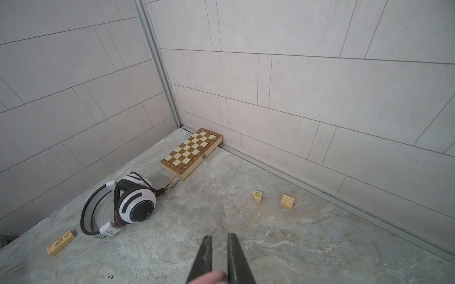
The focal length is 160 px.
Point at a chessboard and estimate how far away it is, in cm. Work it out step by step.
Location: (185, 158)
Edge pixels: (170, 172), (211, 131)
Size in pixels = √((211 - 170)² + (172 - 131)²) = 58 px
Physical size ≈ 24.0 cm
Distance from the camera = focal length · physical size / size in pixels = 160 · 24.0 / 58 = 66.2 cm
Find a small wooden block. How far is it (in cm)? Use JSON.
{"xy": [68, 237], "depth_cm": 46.6}
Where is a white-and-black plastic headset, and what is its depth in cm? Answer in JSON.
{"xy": [133, 205], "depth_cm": 42.6}
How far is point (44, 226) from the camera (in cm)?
51.8
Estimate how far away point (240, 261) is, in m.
0.071
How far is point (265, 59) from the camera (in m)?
0.395
